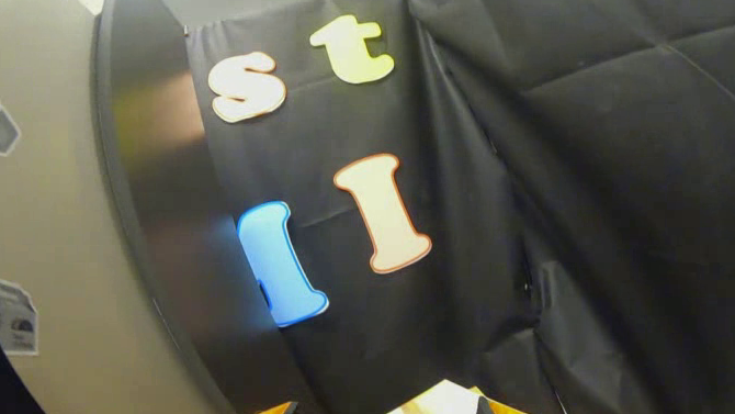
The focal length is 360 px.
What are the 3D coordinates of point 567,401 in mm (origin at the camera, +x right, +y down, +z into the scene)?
(541, 567, 685)

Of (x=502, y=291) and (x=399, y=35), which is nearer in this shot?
(x=502, y=291)

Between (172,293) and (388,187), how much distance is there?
0.663m

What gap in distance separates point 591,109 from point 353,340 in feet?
2.439

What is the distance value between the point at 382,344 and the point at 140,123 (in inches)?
28.41

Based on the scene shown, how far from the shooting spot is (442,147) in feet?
3.106

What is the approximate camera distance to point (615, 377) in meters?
0.585

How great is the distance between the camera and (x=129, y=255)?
0.783ft

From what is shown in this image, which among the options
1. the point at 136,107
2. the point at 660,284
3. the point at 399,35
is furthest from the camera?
the point at 399,35

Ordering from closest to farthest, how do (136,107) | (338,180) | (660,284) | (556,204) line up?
1. (136,107)
2. (660,284)
3. (556,204)
4. (338,180)

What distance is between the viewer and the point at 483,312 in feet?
2.808

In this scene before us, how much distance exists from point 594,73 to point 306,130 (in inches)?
25.69

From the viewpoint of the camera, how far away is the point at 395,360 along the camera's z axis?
30.49 inches

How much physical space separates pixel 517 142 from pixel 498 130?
0.074 metres

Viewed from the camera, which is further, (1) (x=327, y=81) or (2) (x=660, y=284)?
(1) (x=327, y=81)

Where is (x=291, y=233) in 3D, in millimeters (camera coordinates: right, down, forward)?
(-171, 64, 768)

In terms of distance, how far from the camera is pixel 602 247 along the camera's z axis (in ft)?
1.947

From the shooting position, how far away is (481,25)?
28.23 inches

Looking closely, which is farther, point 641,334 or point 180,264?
point 641,334

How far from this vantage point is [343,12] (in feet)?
3.273

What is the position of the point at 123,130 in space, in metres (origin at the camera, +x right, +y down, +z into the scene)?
(-0.219, -0.089, 0.255)

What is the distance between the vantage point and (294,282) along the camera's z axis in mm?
708

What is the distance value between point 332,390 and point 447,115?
0.872 m
